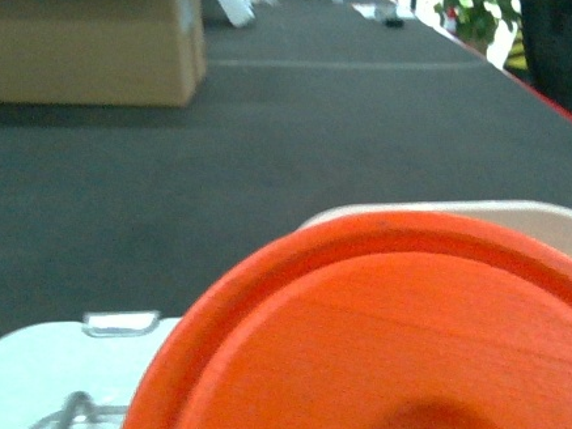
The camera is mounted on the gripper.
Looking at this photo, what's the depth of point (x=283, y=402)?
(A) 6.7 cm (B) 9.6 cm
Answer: A
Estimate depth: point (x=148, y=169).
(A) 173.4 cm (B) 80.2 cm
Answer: B
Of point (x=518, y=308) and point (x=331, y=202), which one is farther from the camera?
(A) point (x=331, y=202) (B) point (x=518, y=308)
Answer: A
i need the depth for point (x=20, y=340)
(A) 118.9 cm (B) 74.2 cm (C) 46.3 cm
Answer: C
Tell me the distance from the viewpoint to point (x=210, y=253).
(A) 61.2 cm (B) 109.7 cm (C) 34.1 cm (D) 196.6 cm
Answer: A
